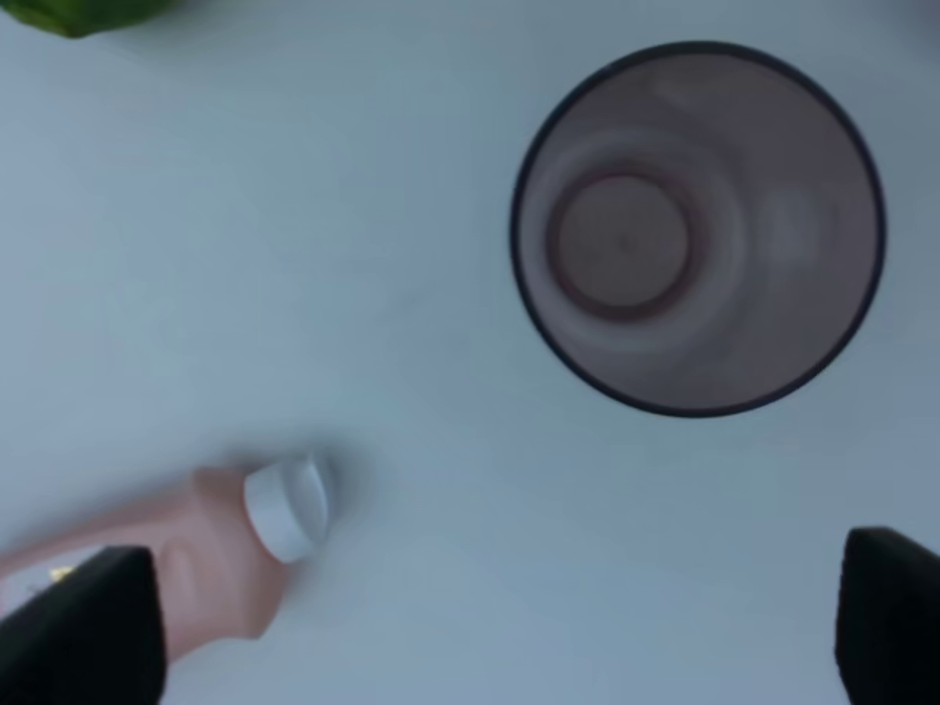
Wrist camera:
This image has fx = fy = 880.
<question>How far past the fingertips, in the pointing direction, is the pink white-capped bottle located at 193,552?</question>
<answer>roughly 10.7 cm</answer>
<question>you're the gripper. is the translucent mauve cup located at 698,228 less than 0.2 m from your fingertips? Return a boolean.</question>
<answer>true</answer>
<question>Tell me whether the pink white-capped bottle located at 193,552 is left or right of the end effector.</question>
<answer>left</answer>
